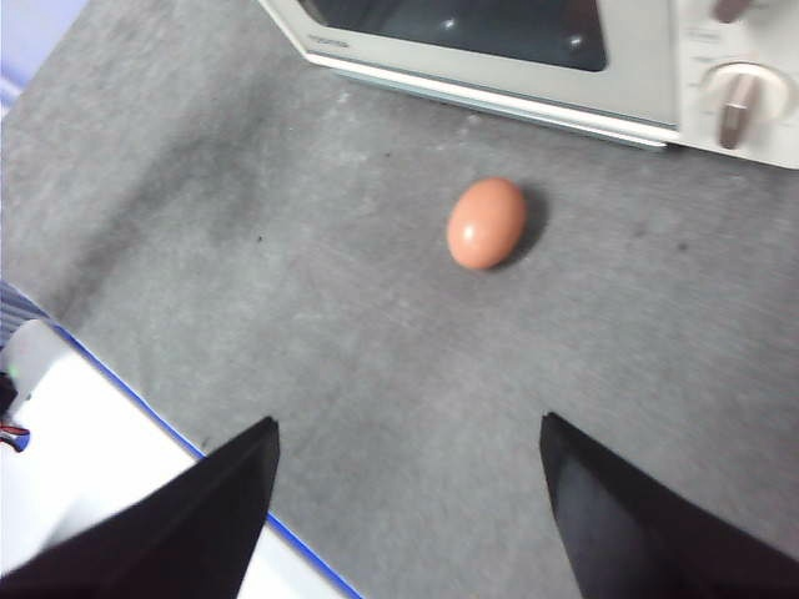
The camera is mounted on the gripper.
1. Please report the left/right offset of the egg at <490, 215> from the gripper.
right: 0.047 metres
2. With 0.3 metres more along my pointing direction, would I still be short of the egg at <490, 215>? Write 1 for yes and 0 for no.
0
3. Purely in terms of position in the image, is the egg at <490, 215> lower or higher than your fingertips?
higher
